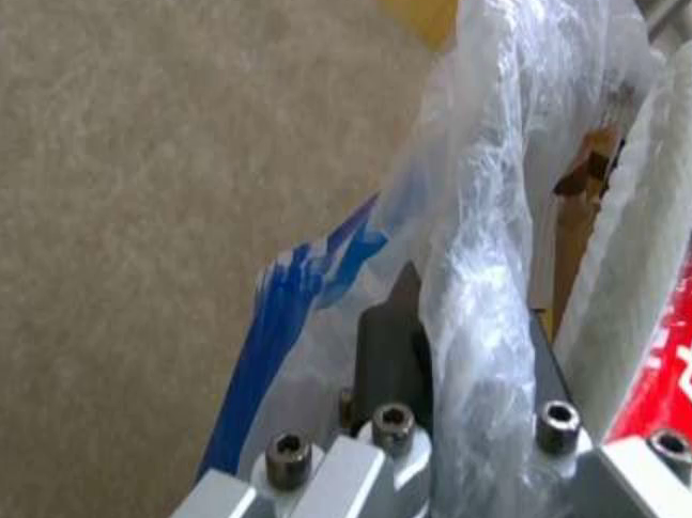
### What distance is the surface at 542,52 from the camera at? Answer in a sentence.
As far as I can tell, the surface at 542,52 is 5.2 in from the camera.

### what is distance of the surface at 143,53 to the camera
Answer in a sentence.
The depth at the surface at 143,53 is 20.1 in.

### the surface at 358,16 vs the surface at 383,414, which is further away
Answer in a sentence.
Of the surface at 358,16 and the surface at 383,414, the camera is farther from the surface at 358,16.

